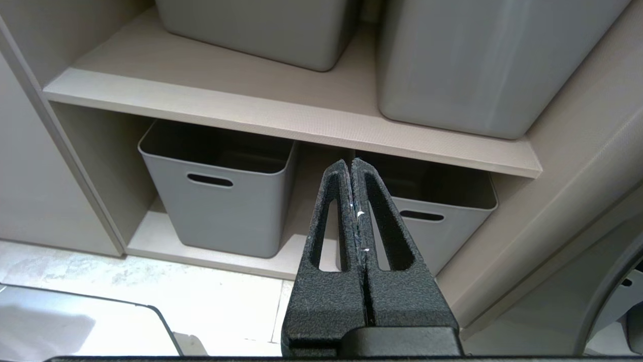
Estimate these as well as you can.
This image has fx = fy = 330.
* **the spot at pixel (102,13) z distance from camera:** 52 cm
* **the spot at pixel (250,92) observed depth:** 48 cm
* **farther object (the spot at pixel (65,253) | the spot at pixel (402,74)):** the spot at pixel (65,253)
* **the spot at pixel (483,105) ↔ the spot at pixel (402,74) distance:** 12 cm
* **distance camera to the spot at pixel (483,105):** 43 cm
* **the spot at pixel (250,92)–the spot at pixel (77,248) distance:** 54 cm
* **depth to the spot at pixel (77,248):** 70 cm
